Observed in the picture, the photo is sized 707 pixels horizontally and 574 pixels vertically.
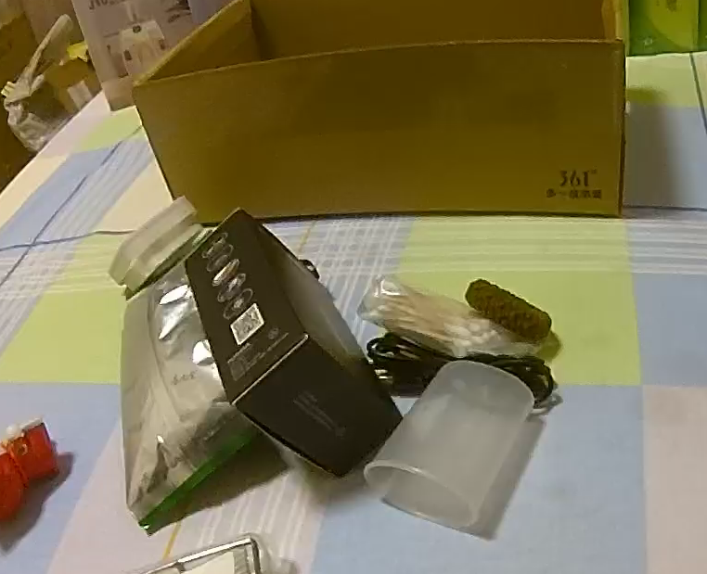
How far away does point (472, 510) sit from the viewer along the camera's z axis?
0.274 metres

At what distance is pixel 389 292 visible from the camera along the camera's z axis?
365mm

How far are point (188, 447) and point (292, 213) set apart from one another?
0.778 ft

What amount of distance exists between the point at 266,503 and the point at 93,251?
0.326 meters

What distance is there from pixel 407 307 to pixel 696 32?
1.732 ft

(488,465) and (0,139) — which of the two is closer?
(488,465)

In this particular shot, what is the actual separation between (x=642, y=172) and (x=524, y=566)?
337 millimetres

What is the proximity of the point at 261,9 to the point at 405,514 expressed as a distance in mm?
505

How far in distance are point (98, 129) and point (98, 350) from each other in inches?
16.71

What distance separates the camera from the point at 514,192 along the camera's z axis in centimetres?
45.7

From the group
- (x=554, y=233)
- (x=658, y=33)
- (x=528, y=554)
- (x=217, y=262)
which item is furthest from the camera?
(x=658, y=33)

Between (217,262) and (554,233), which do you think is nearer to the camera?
(217,262)

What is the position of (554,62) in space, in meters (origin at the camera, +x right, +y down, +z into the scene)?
(0.113, -0.138, 0.389)

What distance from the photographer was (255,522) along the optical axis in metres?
0.313

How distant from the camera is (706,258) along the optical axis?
0.399 metres

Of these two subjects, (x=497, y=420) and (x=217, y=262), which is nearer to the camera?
(x=497, y=420)

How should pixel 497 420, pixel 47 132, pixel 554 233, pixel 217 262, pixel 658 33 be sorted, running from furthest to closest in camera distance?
pixel 47 132
pixel 658 33
pixel 554 233
pixel 217 262
pixel 497 420

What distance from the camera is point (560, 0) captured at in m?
0.549

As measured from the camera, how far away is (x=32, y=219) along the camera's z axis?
2.108ft

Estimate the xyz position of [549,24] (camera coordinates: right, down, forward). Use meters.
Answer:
(0.160, -0.238, 0.566)

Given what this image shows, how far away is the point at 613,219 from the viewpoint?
447 mm

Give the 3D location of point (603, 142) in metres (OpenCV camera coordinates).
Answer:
(0.152, -0.097, 0.414)

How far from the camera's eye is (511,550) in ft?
0.894
